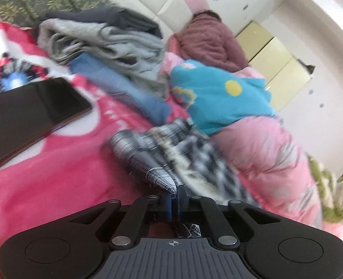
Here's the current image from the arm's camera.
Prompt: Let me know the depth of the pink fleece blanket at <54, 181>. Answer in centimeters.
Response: 12.4 cm from the camera.

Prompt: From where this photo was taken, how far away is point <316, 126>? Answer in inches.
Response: It's about 80.8 in away.

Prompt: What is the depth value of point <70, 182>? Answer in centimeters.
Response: 13.6 cm.

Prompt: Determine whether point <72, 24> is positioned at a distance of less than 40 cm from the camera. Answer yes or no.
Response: yes

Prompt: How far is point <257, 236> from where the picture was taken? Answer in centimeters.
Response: Point <257, 236> sits about 6.0 cm away.

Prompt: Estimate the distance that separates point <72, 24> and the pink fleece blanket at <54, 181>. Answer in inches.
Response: My estimate is 8.8 in.

